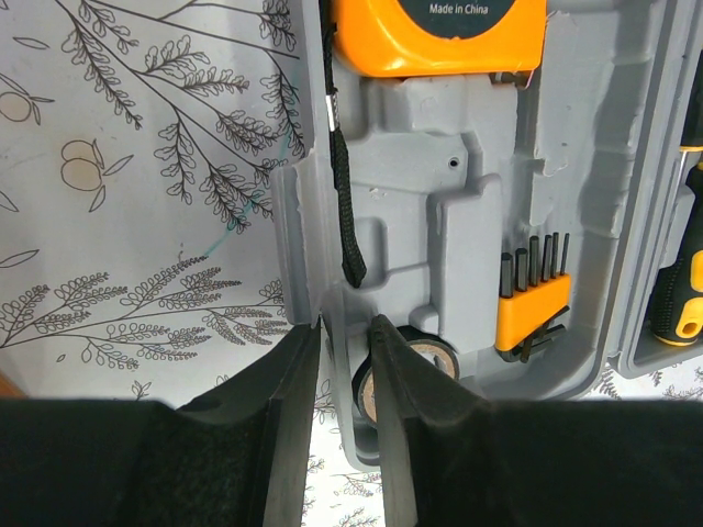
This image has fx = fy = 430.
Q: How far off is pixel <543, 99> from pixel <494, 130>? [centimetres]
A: Straight line: 2.0 centimetres.
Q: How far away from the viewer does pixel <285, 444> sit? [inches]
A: About 2.9 inches from the camera.
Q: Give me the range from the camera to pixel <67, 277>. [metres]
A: Pixel <67, 277> sits about 0.122 metres away.
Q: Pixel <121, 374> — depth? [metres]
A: 0.138 metres.
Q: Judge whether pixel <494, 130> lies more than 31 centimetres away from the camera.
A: no
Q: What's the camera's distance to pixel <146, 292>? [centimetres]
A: About 13.1 centimetres.
